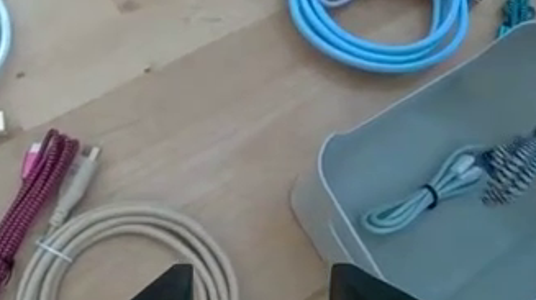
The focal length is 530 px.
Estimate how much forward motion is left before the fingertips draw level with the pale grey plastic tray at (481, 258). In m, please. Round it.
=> 0.24 meters
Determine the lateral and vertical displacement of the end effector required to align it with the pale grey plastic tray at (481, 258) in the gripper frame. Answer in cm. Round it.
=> 18 centimeters to the right; 12 centimeters down
